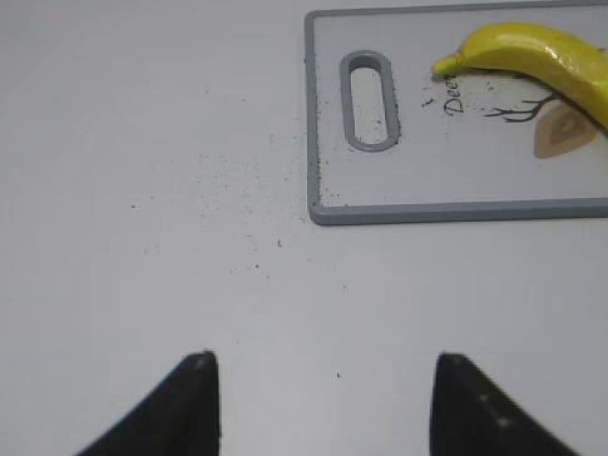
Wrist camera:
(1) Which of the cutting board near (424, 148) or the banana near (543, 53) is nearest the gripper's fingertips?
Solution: The cutting board.
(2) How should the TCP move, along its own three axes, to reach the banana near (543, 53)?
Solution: Right by 16.2 cm, up by 4.0 cm, forward by 36.7 cm.
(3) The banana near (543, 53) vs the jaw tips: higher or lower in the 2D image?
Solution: Higher.
